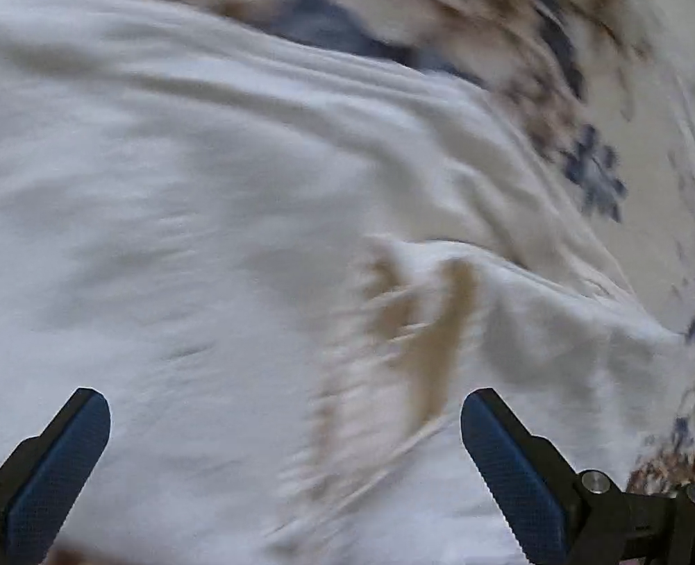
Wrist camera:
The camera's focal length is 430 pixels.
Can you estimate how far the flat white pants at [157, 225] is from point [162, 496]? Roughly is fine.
4 inches
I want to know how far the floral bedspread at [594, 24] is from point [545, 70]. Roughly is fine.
3 inches
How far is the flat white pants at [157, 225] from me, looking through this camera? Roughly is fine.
6 inches
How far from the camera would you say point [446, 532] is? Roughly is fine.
8 inches
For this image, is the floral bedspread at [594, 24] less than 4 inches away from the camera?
No
